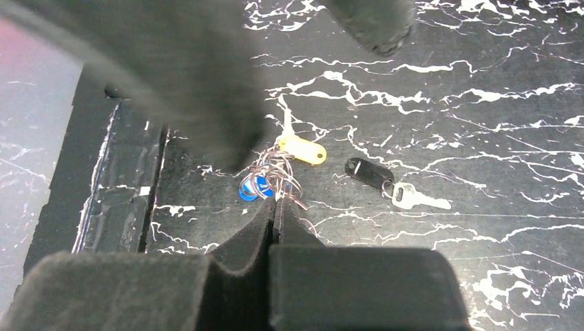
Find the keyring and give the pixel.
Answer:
[277,178]

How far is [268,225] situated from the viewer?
0.103 metres

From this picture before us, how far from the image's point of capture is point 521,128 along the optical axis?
0.964ft

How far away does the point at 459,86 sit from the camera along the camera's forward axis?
316 millimetres

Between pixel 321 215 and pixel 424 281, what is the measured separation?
25.7 cm

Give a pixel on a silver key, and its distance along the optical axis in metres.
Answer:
[416, 198], 0.281 metres

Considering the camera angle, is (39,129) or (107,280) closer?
(107,280)

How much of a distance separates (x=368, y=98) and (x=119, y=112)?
0.955 ft

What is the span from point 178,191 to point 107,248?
90mm

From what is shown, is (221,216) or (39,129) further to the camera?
(39,129)

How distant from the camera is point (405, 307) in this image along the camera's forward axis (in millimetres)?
30

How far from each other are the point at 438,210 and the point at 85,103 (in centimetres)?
41.6

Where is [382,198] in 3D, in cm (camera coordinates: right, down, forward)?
(8.6, 2.8, 28.5)

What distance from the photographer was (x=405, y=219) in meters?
0.277

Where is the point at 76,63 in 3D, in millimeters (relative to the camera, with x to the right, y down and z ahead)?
(-283, -138, 387)

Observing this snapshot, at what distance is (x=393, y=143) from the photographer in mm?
303

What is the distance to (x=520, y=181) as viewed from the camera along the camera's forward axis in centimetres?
27.7

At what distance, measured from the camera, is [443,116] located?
1.006 ft
